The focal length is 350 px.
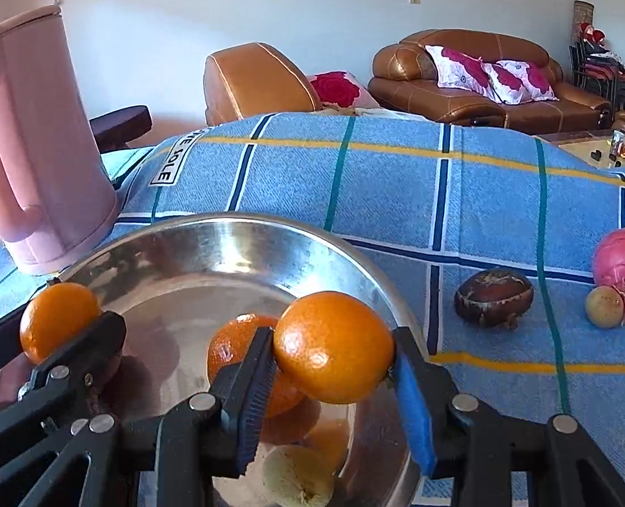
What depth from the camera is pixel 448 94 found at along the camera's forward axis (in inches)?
69.44

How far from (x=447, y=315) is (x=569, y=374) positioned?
8.2 centimetres

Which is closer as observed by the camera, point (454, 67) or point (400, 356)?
point (400, 356)

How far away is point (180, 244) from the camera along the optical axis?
0.225m

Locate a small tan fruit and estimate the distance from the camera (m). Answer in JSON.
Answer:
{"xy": [605, 307], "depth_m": 0.152}

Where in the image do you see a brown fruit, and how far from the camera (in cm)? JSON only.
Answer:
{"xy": [494, 297], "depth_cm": 16.1}

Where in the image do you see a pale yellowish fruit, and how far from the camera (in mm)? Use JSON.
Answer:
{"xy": [298, 479], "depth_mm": 107}

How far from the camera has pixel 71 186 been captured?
24.9 centimetres

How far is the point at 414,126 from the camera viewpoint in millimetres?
253

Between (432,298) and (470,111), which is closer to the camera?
(432,298)

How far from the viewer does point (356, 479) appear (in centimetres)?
11.7

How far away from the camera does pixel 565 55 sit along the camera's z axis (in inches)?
104.19

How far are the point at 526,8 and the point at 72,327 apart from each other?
393.2 centimetres

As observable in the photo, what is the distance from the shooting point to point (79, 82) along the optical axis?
1670 mm

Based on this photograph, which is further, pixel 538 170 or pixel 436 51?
pixel 436 51

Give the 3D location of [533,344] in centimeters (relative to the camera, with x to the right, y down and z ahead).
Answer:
(12.4, 5.3, 16.2)

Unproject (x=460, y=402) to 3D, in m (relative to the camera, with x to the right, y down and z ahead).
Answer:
(0.034, 0.035, 0.071)

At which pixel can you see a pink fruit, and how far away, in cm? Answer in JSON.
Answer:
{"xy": [623, 261], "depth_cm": 15.1}

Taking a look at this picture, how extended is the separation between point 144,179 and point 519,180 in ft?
1.104

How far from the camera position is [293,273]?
20.7 centimetres

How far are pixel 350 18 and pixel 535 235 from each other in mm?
2465
